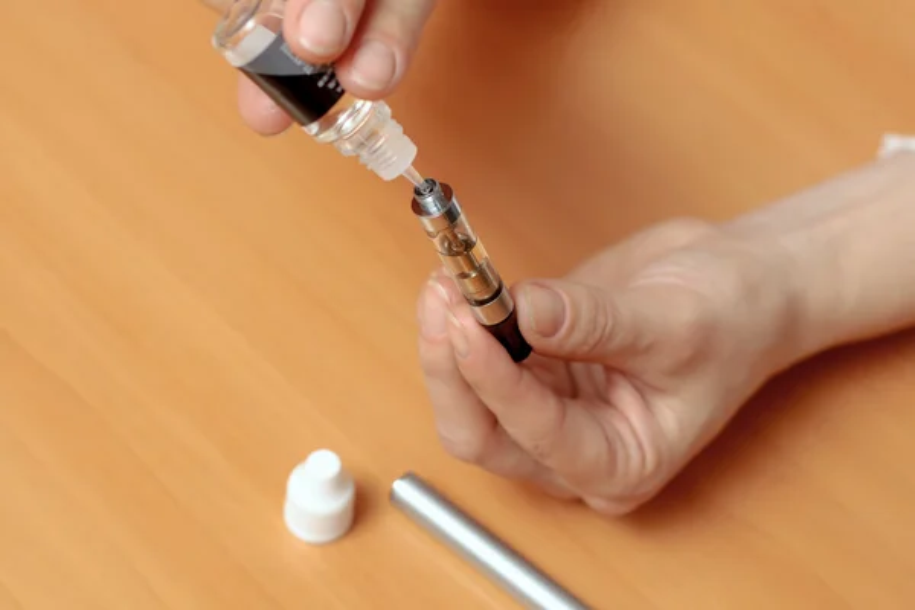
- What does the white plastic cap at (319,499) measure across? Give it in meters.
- 0.021 meters
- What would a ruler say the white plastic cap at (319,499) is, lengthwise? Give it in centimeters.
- 3.0 centimeters
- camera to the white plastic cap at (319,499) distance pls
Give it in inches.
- 20.7 inches
